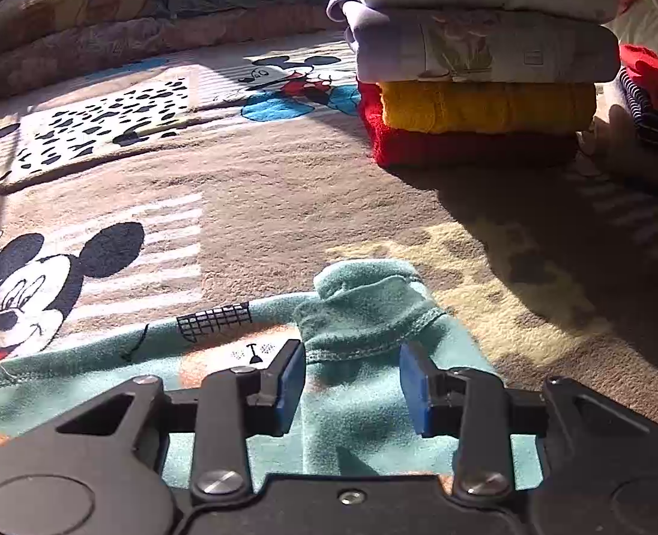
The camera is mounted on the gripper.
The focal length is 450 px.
Would you say the point at (x=376, y=457) or the point at (x=248, y=311) is farther from the camera?
Answer: The point at (x=248, y=311)
How far off is the point at (x=244, y=114) from whoever took this picture (m)?
Answer: ~0.503 m
From where the camera stands, is the point at (x=295, y=326) or the point at (x=446, y=356) closer?
Answer: The point at (x=446, y=356)
How far is the point at (x=248, y=311) to the point at (x=446, y=356) (m)?
Answer: ~0.104 m
The point at (x=403, y=307) is how far from the camera (m)?
Answer: ~0.214 m
What's the distance from my viewpoint to the point at (x=449, y=400) (m)?
Answer: ~0.093 m
Please give distance of the point at (x=449, y=400) from the point at (x=376, y=457). [m]
Answer: ~0.068 m
distance the point at (x=244, y=114) and the point at (x=295, y=326)
[m]
Answer: ~0.358 m
